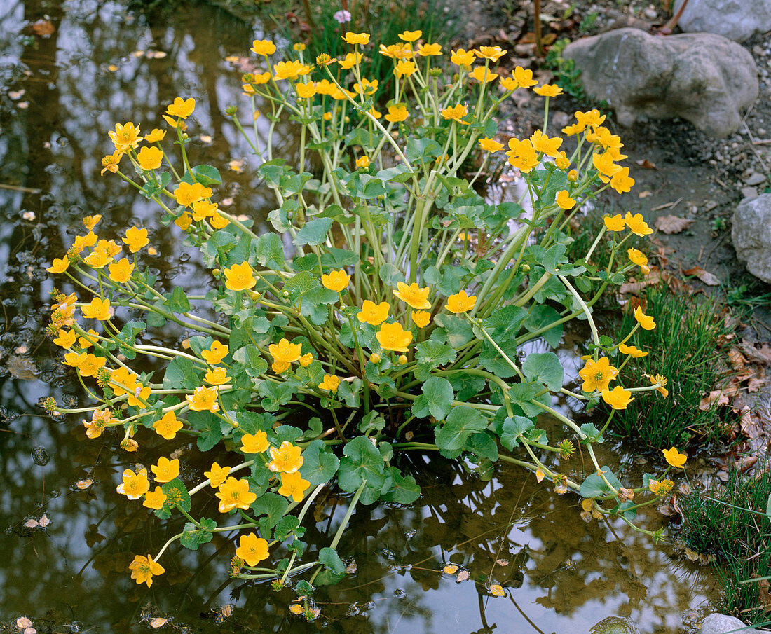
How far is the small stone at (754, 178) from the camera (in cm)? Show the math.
Edges: (746, 179), (766, 179)
Physical size ≈ 11.4 cm
Size in pixels = 766 − 746 = 20 px
Focal length ≈ 580 px
Distance from the camera = focal length × physical size / size in pixels = 580 × 11.4 / 20 = 330.6 cm
